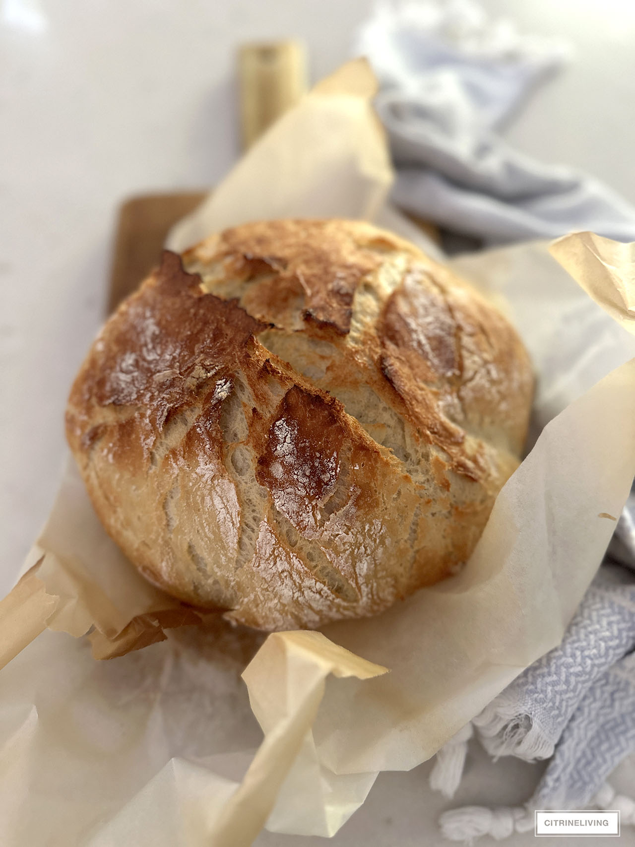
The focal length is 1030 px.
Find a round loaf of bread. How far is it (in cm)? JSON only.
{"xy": [300, 420], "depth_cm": 47.5}
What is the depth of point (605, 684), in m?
0.499
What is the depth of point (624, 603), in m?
0.502
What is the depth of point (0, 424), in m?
0.651
